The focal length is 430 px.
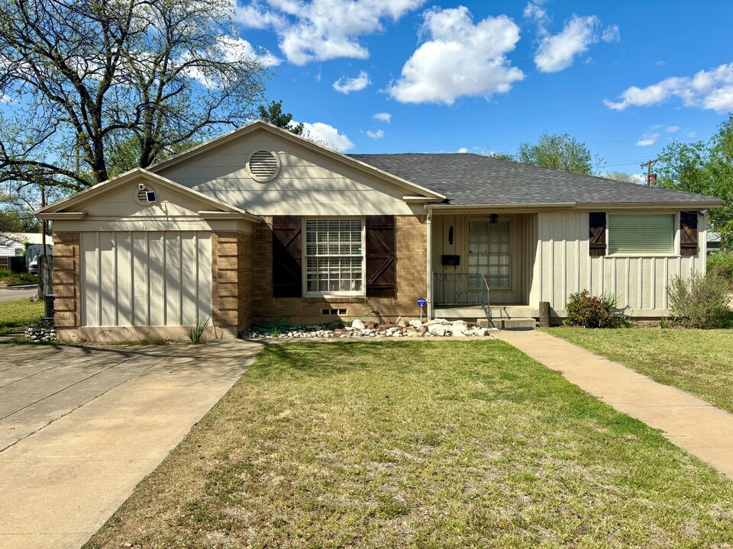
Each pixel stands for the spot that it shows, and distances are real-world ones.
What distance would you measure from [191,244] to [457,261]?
275 inches

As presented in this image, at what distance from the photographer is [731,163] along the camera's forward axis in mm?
24328

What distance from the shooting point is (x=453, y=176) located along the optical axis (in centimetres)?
1299

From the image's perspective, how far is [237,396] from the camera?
5516 millimetres

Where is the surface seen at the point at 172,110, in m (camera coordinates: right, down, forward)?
(-6.38, -5.40, 14.00)

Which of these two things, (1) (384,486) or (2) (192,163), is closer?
(1) (384,486)

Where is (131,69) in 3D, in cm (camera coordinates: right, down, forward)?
(-724, -635, 1315)

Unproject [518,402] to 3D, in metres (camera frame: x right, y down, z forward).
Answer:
(1.86, 1.57, 5.22)

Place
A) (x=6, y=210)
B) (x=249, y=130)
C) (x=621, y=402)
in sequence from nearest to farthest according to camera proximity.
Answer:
(x=621, y=402) → (x=249, y=130) → (x=6, y=210)

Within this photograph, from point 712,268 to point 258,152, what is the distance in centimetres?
1240

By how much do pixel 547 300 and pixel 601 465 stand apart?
806 cm

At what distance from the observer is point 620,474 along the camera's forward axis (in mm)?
3373

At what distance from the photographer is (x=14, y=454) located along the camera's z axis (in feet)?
13.0

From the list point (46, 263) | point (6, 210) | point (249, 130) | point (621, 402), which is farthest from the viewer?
point (6, 210)

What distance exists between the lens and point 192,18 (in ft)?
48.1

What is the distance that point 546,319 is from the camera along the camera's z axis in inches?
425

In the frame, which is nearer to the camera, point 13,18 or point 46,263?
point 13,18

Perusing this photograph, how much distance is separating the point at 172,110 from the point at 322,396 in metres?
12.5

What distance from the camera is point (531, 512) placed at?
2885 mm

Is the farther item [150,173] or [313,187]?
[313,187]

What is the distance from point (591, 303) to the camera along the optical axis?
10.6 m

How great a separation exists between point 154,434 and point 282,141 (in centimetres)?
814

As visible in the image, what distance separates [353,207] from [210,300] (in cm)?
415
